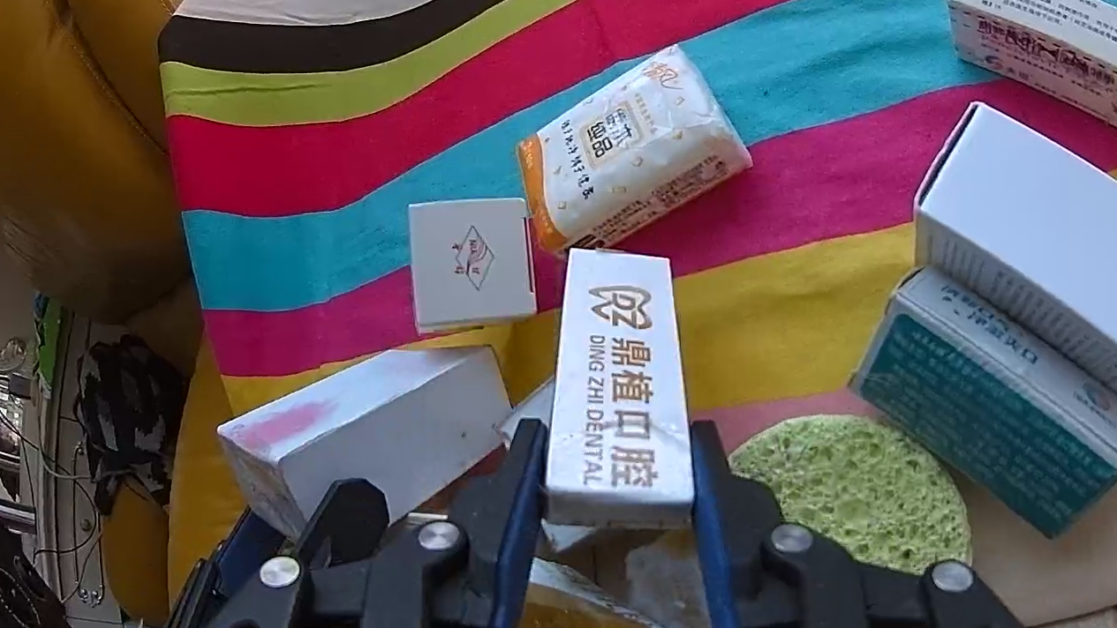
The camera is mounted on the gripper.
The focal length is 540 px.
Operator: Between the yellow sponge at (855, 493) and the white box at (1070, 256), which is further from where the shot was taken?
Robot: the yellow sponge
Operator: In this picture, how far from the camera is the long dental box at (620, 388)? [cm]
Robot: Close to 12.0cm.
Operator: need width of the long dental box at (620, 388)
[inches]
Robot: The long dental box at (620, 388): about 1.2in.
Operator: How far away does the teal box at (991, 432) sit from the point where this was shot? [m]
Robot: Somewhere near 0.095m.
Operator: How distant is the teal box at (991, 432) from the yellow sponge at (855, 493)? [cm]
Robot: My estimate is 3.8cm.
